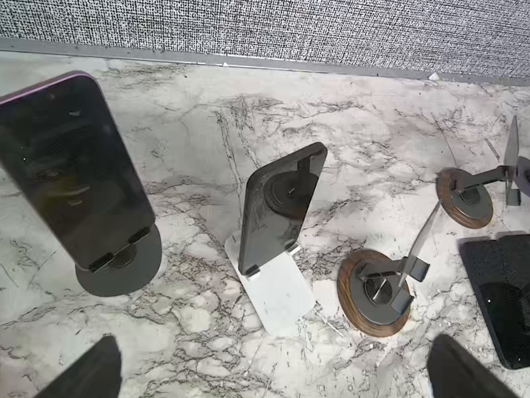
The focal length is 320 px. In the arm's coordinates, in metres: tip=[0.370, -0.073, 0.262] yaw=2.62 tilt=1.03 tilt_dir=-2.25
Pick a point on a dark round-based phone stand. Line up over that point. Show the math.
Dark round-based phone stand: pixel (132, 268)
Where the gripper would land: (205, 373)
Offset right in the image ≈ -0.084 m
Offset up in the image ≈ 0.088 m
Image right, in the arm's axes = (cos(yaw), sin(yaw)) = (cos(2.62), sin(2.62)) = (-0.867, 0.498)
Image up, in the arm's axes = (-sin(yaw), cos(yaw)) = (-0.498, -0.867)
Move = offset right × image right + offset up × image up = -0.084 × (-0.867, 0.498) + 0.088 × (-0.498, -0.867) = (0.029, -0.118) m
Target = tip + move = (0.370, -0.073) + (0.029, -0.118) = (0.399, -0.191) m
Length of the move = √(0.029² + (-0.118)²) = 0.122 m
Lined up before the move (within 0.02 m)? 0.122 ≥ 0.02, so no
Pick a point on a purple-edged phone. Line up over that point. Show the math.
Purple-edged phone: pixel (49, 134)
Where the gripper would land: (205, 373)
Offset right in the image ≈ -0.124 m
Offset up in the image ≈ 0.123 m
Image right, in the arm's axes = (cos(yaw), sin(yaw)) = (cos(2.62), sin(2.62)) = (-0.867, 0.498)
Image up, in the arm's axes = (-sin(yaw), cos(yaw)) = (-0.498, -0.867)
Move = offset right × image right + offset up × image up = -0.124 × (-0.867, 0.498) + 0.123 × (-0.498, -0.867) = (0.046, -0.168) m
Target = tip + move = (0.370, -0.073) + (0.046, -0.168) = (0.416, -0.241) m
Length of the move = √(0.046² + (-0.168)²) = 0.174 m
Lined up before the move (within 0.02 m)? 0.174 ≥ 0.02, so no
